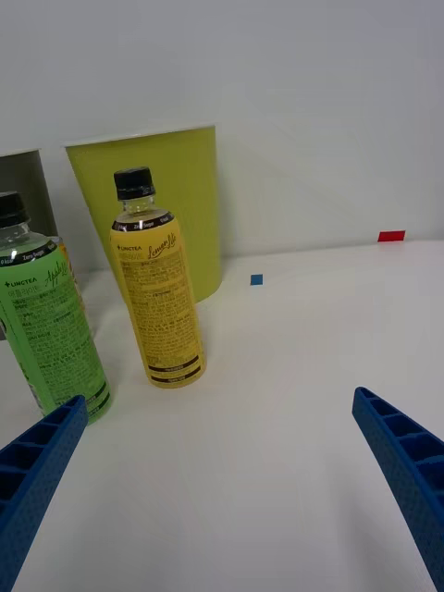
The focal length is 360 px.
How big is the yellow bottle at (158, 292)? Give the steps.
Actual span ~ 20.6 cm
Edge pixels: (128, 170), (182, 385)
Apparent span = sqrt((182 - 128)**2 + (385 - 170)**2) = 222 px
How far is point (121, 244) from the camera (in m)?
0.295
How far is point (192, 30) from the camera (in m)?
0.504
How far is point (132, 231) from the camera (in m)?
0.290
